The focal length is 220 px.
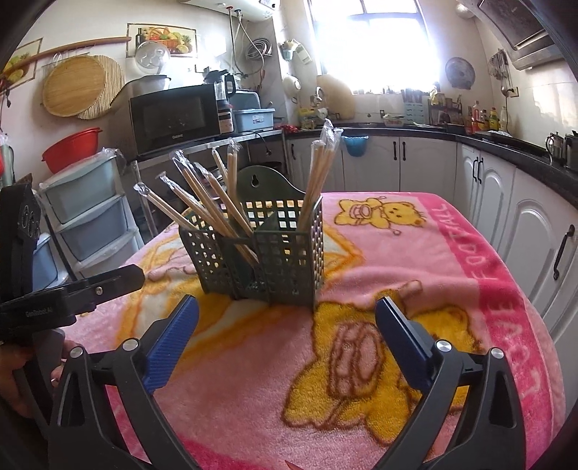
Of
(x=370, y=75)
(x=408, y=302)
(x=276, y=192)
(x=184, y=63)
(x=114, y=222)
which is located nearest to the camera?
(x=408, y=302)

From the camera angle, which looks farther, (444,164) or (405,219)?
(444,164)

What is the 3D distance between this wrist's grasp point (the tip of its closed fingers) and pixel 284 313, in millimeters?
142

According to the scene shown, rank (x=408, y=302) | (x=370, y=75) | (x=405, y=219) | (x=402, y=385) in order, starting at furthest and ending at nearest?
(x=370, y=75), (x=405, y=219), (x=408, y=302), (x=402, y=385)

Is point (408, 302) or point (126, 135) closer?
point (408, 302)

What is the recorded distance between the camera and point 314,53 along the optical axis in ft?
5.14

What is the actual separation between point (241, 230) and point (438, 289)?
25.8 centimetres

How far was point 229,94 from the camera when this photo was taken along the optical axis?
106.2 centimetres

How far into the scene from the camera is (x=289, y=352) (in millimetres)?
209

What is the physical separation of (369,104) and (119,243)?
81.16 inches

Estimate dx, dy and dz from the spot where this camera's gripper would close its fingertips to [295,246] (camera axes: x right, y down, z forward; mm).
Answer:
(8, -28, 94)

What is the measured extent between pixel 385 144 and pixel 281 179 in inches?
51.18

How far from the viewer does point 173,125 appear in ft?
2.44

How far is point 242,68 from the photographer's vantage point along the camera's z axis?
1.48 metres

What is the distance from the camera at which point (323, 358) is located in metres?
0.20

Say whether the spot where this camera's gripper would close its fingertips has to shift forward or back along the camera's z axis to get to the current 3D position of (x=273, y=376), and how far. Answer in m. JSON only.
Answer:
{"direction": "forward", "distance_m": 0.055}

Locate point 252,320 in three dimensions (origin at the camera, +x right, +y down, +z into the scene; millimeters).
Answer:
(-42, 100, 256)

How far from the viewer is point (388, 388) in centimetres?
15.1

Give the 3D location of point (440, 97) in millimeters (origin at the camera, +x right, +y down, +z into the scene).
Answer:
(1248, -1137, 1195)

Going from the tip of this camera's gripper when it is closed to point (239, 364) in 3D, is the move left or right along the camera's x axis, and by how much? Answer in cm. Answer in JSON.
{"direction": "left", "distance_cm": 5.0}

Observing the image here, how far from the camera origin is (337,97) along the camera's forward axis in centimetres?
167.0

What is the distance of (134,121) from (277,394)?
959 millimetres

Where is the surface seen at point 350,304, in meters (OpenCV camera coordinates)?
(0.077, 0.081, 0.251)

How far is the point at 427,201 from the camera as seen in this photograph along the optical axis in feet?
1.67

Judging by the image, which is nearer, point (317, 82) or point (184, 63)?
point (184, 63)

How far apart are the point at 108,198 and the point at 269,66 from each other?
1.71 metres

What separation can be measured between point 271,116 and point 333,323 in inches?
62.05
